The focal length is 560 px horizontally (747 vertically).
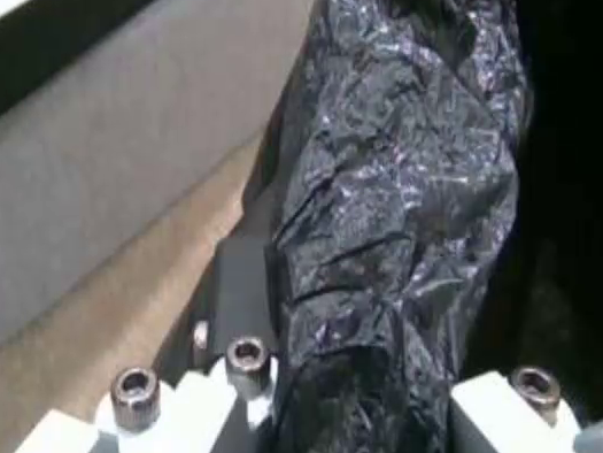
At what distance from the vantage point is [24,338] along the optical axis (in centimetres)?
48.5

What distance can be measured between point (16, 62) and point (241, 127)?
30.3cm

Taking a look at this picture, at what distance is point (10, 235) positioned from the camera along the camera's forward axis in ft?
1.41

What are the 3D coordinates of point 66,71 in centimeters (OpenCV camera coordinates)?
(-17.7, -8.7, 40.6)

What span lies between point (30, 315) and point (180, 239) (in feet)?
0.50

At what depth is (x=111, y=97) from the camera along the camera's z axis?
0.45 metres

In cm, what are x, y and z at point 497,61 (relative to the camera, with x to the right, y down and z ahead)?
(4.6, -2.9, 13.8)

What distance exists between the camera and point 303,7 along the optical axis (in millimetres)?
653

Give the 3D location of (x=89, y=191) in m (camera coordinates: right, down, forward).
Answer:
(-0.186, -0.023, 0.477)

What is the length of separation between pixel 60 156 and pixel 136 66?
8.5 cm

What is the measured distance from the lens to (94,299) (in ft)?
1.69

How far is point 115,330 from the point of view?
1.641 ft

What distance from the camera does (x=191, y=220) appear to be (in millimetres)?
582

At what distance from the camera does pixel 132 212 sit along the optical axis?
53.5 centimetres

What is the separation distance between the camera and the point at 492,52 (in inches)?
5.46
